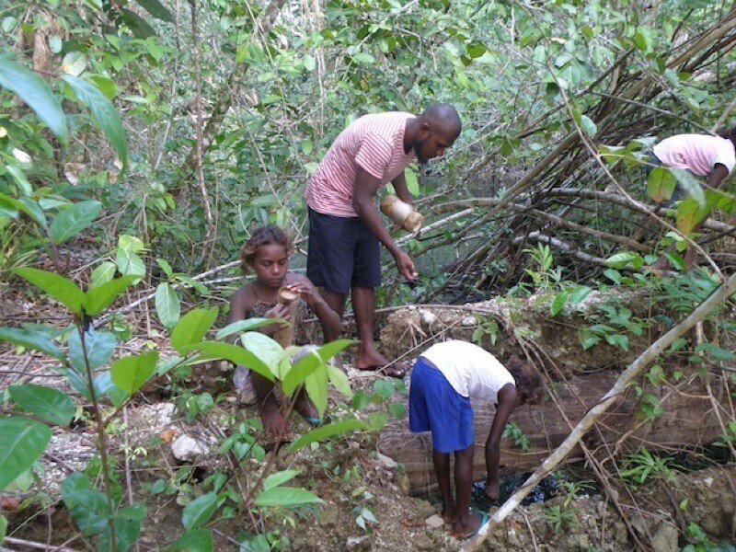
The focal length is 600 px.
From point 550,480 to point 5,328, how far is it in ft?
10.8

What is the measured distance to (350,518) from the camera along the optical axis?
263 cm

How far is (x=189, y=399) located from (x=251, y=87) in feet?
7.87

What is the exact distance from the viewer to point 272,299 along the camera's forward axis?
289 cm

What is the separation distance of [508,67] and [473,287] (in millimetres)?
1984

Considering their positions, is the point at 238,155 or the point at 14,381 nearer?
the point at 14,381

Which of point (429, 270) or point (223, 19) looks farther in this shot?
point (429, 270)

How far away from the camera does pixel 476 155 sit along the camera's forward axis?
6.32 meters

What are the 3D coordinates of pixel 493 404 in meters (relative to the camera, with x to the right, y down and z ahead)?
(0.67, 0.68, 3.21)

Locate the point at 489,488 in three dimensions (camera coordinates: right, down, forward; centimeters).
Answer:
(61, 107, 304)

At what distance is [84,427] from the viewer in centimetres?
254

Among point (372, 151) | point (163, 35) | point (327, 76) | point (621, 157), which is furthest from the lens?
point (163, 35)

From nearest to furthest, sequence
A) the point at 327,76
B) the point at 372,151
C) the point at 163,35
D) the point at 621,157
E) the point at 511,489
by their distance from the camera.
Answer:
the point at 621,157 → the point at 372,151 → the point at 511,489 → the point at 327,76 → the point at 163,35

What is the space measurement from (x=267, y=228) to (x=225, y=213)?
1.68 meters

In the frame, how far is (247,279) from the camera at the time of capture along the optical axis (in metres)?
3.69

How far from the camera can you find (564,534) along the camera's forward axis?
9.35 ft

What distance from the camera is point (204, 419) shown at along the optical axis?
2615 mm

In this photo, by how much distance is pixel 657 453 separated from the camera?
325 cm

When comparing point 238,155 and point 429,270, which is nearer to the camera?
point 238,155

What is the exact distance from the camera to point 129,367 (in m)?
0.87

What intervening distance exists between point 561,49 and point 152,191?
254 centimetres

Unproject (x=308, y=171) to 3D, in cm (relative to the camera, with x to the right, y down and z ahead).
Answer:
(-35, -61, 355)

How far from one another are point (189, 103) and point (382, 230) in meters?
2.53
